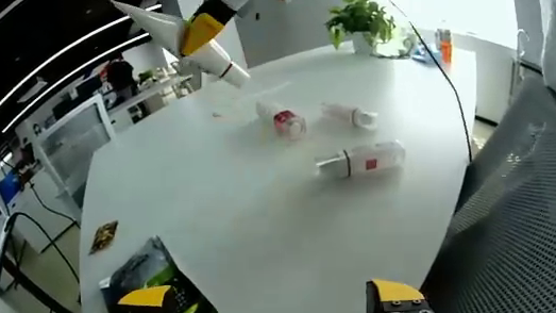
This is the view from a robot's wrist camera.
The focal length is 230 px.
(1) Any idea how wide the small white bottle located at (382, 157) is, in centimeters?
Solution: 3.3
